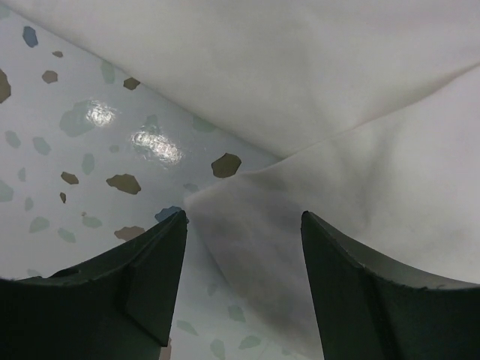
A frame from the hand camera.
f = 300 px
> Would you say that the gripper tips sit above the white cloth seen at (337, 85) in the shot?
no
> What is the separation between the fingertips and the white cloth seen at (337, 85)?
81mm
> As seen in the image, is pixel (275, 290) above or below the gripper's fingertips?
below
